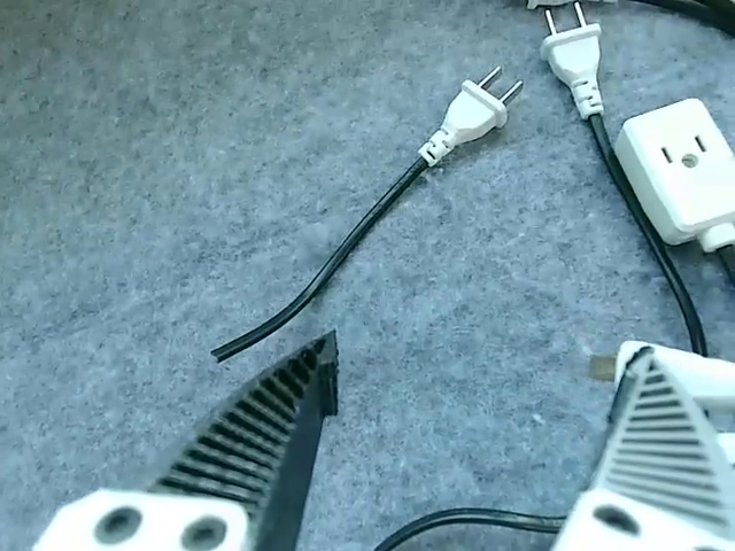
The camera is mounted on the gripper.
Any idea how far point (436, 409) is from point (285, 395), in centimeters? The distance is about 9.7 cm.
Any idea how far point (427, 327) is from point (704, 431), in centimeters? The distance is about 11.6 cm.
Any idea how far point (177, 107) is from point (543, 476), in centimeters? The distance is about 22.4 cm.
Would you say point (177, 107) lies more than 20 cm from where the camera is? Yes.
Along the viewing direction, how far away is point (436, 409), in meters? Around 0.191 m.
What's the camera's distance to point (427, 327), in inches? Roughly 7.8 in.
